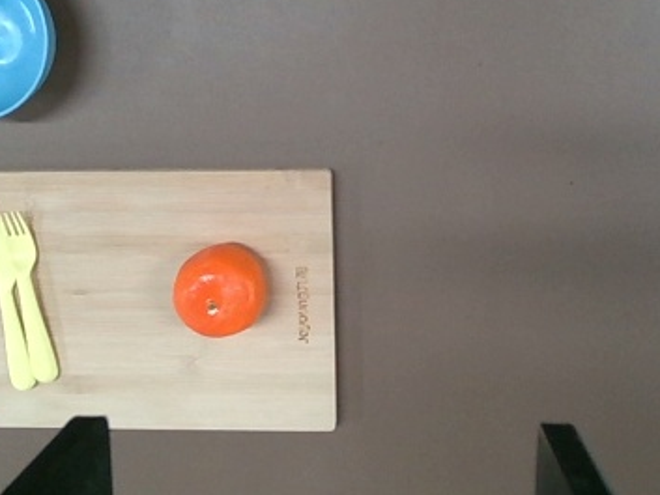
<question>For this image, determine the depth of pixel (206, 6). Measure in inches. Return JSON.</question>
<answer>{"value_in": 23.4}</answer>
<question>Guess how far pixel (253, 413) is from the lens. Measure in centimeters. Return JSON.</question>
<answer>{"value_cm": 67.6}</answer>
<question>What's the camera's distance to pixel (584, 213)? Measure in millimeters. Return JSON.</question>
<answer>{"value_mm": 615}</answer>
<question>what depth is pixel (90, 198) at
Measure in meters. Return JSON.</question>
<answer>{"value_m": 0.633}</answer>
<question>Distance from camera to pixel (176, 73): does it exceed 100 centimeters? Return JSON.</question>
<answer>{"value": false}</answer>
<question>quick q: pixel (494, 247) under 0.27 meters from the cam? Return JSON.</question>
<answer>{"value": false}</answer>
